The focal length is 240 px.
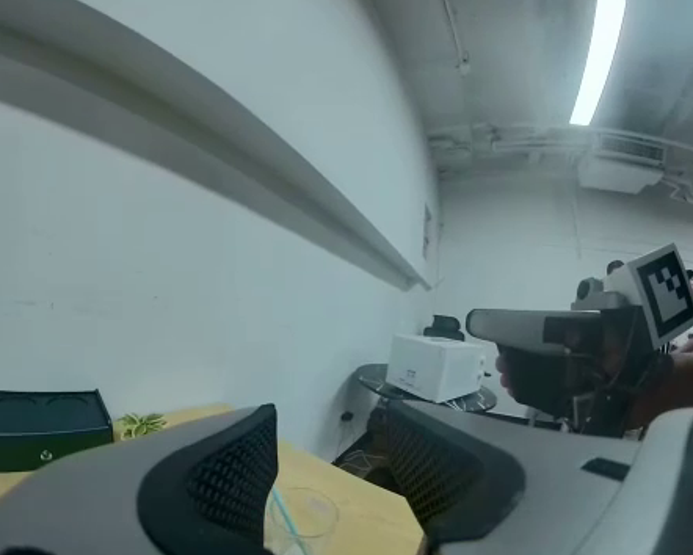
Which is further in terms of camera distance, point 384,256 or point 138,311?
point 384,256

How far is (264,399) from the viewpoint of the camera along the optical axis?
755mm

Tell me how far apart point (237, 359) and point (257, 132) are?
65.0 centimetres

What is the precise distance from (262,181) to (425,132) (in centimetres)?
238.5

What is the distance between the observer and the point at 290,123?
57.5 cm

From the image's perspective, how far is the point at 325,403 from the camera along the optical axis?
3.726 ft

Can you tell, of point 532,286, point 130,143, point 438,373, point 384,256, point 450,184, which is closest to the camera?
point 130,143

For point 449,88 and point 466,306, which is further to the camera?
point 466,306

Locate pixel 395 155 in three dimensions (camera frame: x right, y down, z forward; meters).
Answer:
(0.318, -0.768, 1.414)

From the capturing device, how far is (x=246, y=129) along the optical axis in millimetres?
518

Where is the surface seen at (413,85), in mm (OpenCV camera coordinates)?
(641, -1778, 1856)

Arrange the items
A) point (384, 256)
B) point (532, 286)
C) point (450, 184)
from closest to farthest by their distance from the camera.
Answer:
point (384, 256) < point (532, 286) < point (450, 184)

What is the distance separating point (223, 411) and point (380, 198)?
112.4cm

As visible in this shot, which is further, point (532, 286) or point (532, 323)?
point (532, 286)

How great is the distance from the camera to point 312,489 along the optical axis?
1.129ft

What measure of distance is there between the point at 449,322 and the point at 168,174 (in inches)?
103.52

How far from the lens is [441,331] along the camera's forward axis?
2.41 m

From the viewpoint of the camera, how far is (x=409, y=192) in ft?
5.70

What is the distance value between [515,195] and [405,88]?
2.03m

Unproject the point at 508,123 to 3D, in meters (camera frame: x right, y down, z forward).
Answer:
(1.653, -1.568, 1.950)

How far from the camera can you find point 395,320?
2118mm

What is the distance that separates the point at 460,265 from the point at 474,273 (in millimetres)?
200

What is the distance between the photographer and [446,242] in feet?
9.88
